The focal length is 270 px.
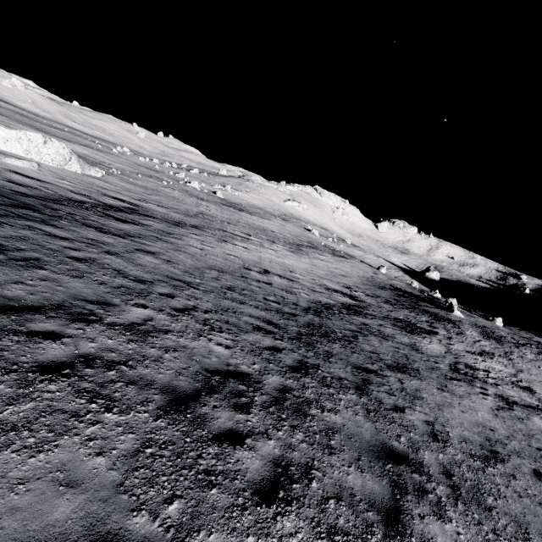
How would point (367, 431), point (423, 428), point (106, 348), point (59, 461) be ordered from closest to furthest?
1. point (59, 461)
2. point (106, 348)
3. point (367, 431)
4. point (423, 428)

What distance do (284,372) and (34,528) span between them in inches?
225

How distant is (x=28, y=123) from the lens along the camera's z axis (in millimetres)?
44500

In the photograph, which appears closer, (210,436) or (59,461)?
(59,461)

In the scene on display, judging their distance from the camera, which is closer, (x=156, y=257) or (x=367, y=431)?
(x=367, y=431)

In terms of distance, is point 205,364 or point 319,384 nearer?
point 205,364

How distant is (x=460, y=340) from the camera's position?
20.9 meters

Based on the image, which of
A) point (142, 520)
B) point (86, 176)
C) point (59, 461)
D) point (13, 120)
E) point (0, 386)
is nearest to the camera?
point (142, 520)

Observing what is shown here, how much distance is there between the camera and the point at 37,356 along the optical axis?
15.7 ft

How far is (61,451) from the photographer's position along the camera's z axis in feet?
11.4

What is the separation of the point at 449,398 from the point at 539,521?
487 cm

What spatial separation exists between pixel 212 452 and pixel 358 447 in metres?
3.37

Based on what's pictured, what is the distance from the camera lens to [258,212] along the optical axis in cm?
6291

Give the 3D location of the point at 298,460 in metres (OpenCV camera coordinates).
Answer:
(0.50, 3.42, 4.89)

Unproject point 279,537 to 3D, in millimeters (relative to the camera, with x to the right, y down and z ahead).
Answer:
(116, 3484, 3545)

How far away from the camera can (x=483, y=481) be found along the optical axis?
646 cm

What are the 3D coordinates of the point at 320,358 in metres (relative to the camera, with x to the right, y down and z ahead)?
(1.73, 3.07, 9.48)

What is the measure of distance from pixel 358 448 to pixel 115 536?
186 inches

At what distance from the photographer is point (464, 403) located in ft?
35.3

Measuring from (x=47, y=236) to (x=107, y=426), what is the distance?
358 inches

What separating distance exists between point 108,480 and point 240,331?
18.9ft

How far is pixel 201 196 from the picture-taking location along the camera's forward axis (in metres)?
47.6

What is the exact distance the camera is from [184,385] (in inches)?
220
